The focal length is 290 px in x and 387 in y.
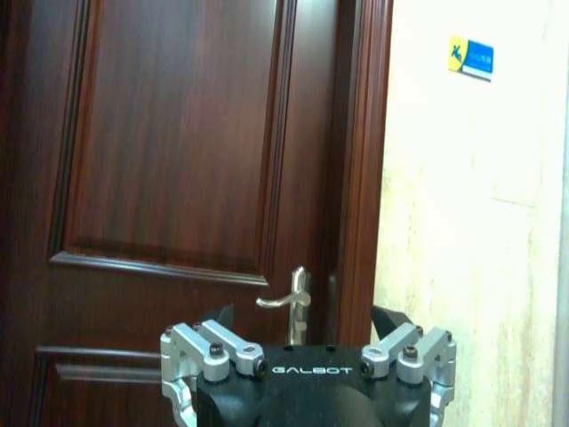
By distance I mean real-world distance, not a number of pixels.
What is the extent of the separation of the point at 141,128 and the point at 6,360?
0.415 metres

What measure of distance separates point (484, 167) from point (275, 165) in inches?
19.17

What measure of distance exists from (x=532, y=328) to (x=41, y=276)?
1.077 meters

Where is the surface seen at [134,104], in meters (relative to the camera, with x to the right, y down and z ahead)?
(-0.328, -0.180, 0.611)

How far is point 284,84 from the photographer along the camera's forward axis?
67.7 cm

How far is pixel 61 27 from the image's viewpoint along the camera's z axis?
58.6cm

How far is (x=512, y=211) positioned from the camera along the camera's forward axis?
26.64 inches

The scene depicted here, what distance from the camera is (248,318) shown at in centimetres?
63.7

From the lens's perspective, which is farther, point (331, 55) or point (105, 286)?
point (331, 55)

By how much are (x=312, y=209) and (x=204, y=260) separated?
0.845ft

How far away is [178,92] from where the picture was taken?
630 mm

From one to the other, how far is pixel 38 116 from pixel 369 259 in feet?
2.272

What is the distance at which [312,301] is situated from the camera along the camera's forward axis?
65.7 centimetres

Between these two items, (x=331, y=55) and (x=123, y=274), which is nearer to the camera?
(x=123, y=274)

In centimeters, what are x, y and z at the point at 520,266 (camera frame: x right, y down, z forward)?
(54.9, 8.8, 67.7)

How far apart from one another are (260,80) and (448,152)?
446 millimetres

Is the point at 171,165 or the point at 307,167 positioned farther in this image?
the point at 307,167

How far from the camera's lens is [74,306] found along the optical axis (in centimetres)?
57.0

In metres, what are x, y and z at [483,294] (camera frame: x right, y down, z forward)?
(0.444, 0.132, 0.652)

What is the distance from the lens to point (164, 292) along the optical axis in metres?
0.604

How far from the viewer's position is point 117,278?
58.8cm
